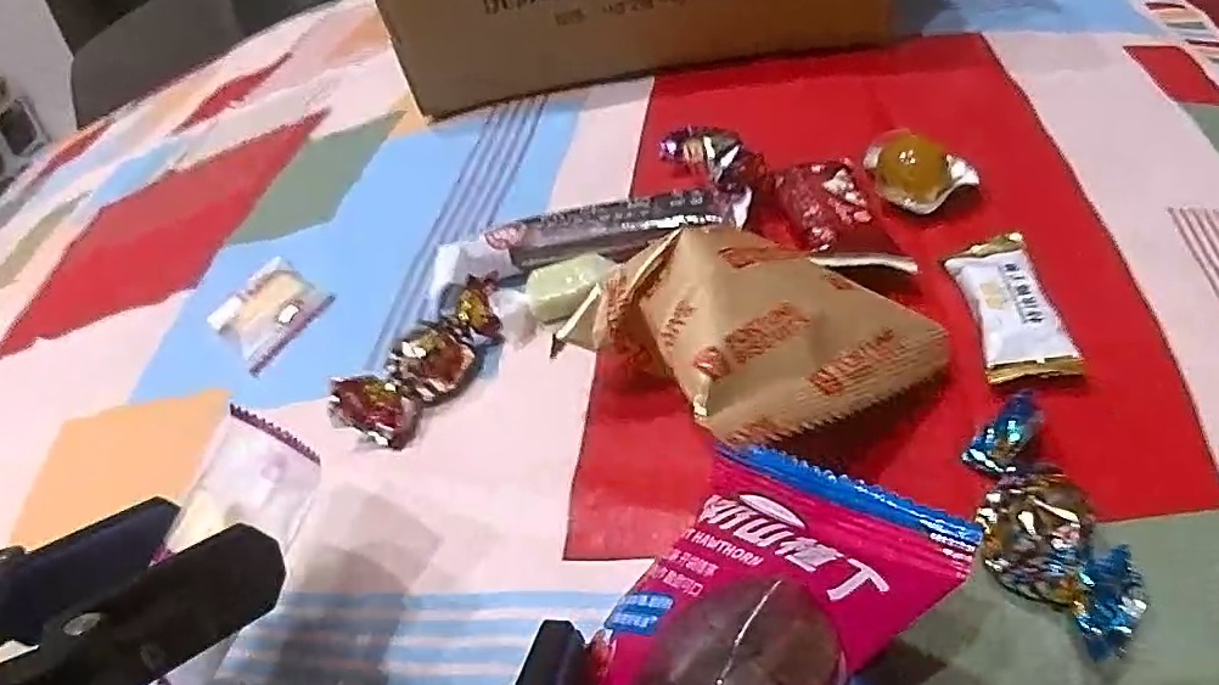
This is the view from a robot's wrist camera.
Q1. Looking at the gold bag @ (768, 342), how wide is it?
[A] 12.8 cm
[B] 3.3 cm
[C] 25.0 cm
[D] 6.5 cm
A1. D

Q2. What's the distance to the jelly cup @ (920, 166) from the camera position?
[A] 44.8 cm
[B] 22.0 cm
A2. B

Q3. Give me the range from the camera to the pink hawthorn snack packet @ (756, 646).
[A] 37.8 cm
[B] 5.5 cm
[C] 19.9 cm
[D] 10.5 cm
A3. D

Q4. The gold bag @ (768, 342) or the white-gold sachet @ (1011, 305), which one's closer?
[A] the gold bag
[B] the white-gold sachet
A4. A

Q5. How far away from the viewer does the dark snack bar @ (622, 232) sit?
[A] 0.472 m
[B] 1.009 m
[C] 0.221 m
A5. C

